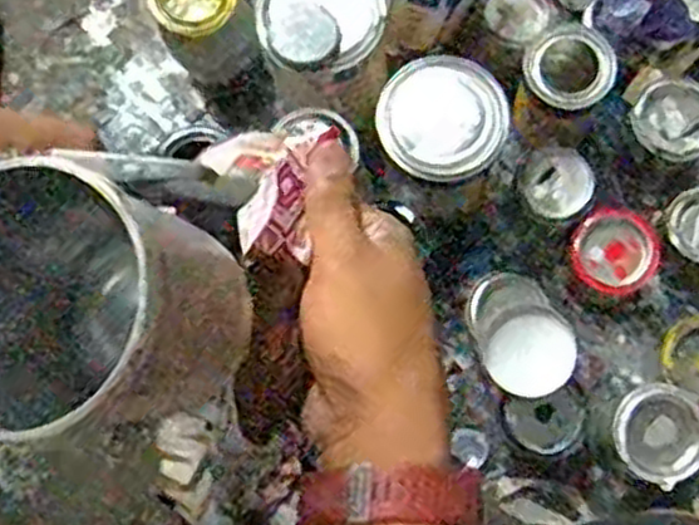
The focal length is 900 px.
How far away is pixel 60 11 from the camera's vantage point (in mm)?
910

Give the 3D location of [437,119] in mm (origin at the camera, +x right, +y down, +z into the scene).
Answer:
(71, -115, 721)

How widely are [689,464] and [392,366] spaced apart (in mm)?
417

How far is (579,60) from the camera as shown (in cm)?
77.7

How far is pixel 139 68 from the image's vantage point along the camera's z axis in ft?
2.914

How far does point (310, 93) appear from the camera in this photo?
74.6cm

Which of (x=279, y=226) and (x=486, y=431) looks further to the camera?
(x=486, y=431)

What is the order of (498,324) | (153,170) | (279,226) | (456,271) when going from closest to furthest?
(153,170), (279,226), (498,324), (456,271)

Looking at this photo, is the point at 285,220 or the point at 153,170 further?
the point at 285,220

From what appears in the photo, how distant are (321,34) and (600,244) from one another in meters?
0.291

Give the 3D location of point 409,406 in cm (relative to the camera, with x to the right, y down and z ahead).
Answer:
(2.4, 5.6, 35.4)

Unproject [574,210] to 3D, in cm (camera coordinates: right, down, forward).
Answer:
(19.3, -4.5, 76.1)

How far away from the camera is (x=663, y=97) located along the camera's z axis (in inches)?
29.24

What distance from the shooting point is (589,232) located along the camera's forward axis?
0.752 metres

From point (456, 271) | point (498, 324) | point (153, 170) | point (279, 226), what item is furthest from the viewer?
point (456, 271)

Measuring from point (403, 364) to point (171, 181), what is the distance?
0.115 m

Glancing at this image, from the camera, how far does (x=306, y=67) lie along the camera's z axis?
2.409ft

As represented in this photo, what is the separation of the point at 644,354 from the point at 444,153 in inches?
10.30

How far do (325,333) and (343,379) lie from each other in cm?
2.0

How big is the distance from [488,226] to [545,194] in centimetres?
5.9

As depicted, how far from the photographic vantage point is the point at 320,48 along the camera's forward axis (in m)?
0.734

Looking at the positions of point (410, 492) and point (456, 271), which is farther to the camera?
point (456, 271)

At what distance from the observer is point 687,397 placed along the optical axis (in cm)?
68.0
